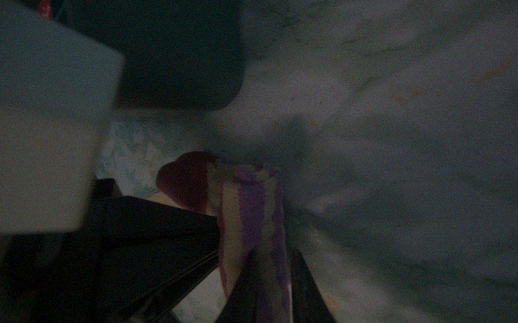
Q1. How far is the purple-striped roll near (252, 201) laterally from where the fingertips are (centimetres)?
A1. left by 0.8 centimeters

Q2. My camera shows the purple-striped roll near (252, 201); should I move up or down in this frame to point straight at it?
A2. up

